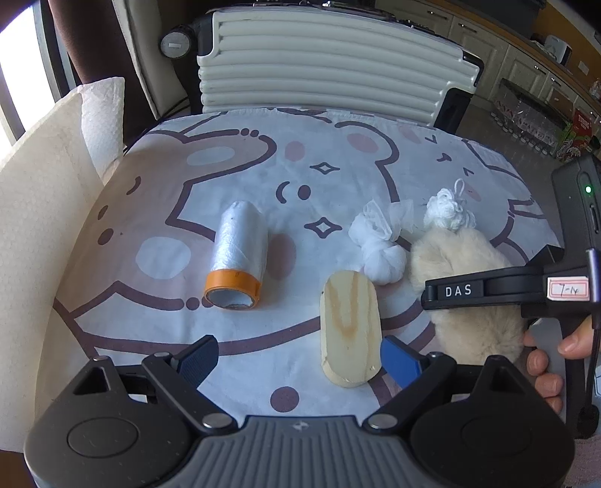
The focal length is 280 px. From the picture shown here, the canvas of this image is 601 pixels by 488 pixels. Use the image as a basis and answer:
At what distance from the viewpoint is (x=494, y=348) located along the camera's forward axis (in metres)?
0.167

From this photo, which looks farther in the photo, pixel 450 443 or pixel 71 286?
pixel 71 286

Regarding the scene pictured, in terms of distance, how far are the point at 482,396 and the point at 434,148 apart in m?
0.450

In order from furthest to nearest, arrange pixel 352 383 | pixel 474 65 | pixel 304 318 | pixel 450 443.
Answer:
pixel 474 65
pixel 304 318
pixel 352 383
pixel 450 443

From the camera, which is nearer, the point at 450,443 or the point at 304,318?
the point at 450,443

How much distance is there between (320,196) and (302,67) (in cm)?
23.4

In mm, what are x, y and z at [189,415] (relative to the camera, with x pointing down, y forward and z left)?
(36, 61, 28)

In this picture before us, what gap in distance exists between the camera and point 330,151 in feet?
1.175

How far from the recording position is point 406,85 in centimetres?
36.6

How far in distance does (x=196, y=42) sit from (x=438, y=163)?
41.9cm

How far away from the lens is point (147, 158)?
34.2cm

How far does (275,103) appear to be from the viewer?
0.401 metres

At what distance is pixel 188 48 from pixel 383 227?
15.29 inches

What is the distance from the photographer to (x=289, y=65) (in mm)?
341

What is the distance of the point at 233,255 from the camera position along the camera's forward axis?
0.705 ft

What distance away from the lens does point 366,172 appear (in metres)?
0.341

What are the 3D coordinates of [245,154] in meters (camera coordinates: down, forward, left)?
(-0.159, 0.344, 0.071)

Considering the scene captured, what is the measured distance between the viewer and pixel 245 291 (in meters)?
0.205

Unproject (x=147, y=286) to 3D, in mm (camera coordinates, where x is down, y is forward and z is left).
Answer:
(12, 238, 144)

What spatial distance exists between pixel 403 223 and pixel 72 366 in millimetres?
345

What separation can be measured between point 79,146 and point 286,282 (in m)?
0.309

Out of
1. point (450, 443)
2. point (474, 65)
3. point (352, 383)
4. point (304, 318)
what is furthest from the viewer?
point (474, 65)

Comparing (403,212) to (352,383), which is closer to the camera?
(352,383)
